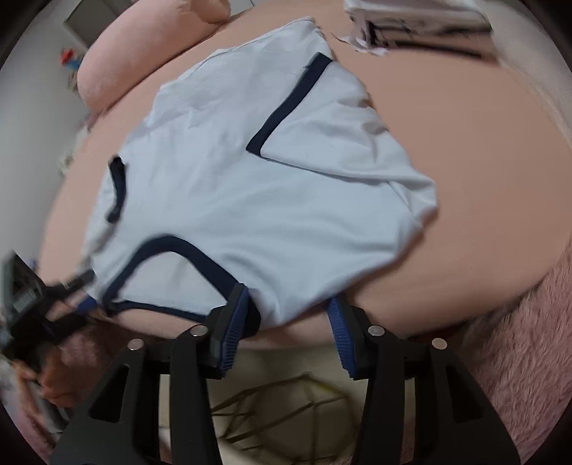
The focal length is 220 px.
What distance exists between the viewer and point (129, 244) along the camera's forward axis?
0.147 metres

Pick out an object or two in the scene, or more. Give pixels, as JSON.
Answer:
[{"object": "pink bed", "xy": [465, 161]}]

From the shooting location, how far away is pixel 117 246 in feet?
0.501

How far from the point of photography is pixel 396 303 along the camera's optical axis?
0.092 metres

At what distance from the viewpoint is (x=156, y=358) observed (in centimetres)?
6.1

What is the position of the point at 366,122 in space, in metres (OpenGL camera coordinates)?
(0.047, 0.065, -0.108)

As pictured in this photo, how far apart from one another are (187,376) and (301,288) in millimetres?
62

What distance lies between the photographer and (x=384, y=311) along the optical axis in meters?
0.093

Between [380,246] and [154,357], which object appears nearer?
[154,357]

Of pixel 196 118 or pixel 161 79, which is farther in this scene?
pixel 161 79

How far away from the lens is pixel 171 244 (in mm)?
132

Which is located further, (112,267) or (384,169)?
(112,267)

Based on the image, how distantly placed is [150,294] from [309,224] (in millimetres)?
117

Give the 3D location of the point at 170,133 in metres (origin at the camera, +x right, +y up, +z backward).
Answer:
(-0.111, 0.100, -0.177)

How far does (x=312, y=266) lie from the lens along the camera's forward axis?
10.1 centimetres

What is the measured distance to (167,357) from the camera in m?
0.062

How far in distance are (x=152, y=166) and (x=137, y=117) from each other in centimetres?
18.0

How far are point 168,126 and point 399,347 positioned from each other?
0.253 metres
